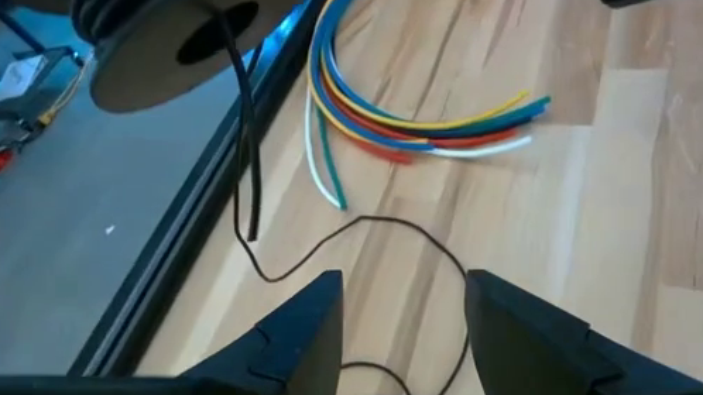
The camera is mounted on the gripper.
Measured from the camera, the closer of pixel x=446, y=326 and pixel x=209, y=285 is pixel x=446, y=326.
Pixel x=635, y=264 sits 24.5 centimetres from the camera.
The distance from the camera to pixel x=119, y=237 comes out to 173.3 centimetres.
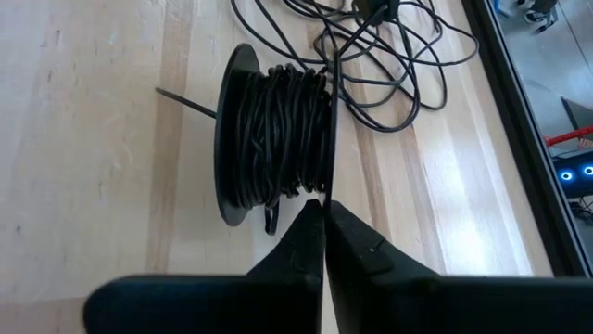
Measured from the camera, the closer of pixel x=31, y=265 and pixel x=104, y=128 is pixel x=31, y=265.
Pixel x=464, y=242 sits 21.3 centimetres from the camera.
The distance from the camera to pixel x=13, y=139 comes out to 10.8 centimetres.
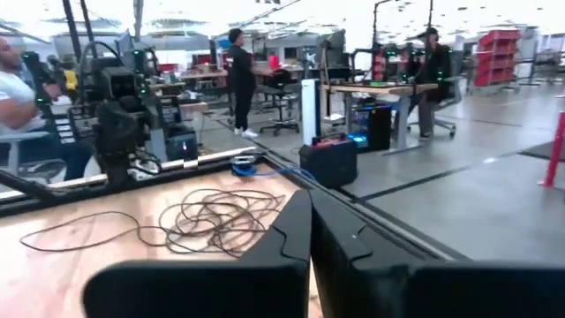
Measured from the camera, the closer of pixel x=347, y=23 and pixel x=492, y=167 is pixel x=492, y=167.
Pixel x=506, y=251 sits 154.7 centimetres from the camera.
The distance from the camera to pixel x=286, y=223 comes out to 7.5 centimetres.
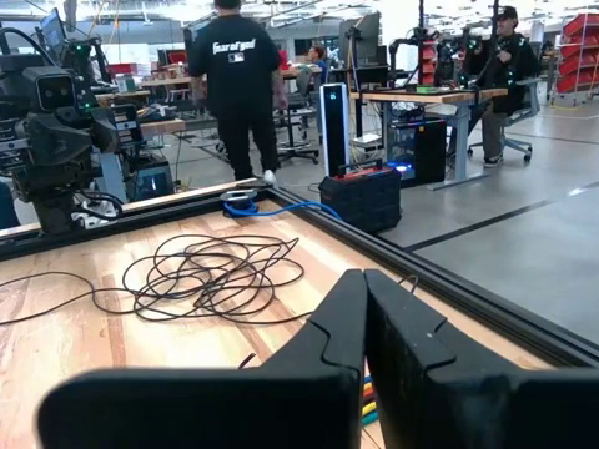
Measured from the camera, the closer of pixel x=587, y=227 and pixel x=135, y=311 is pixel x=135, y=311.
Pixel x=14, y=384 sits 37.7 centimetres from the camera.
The distance from the camera to pixel x=184, y=232 comes out to 68.7 centimetres.
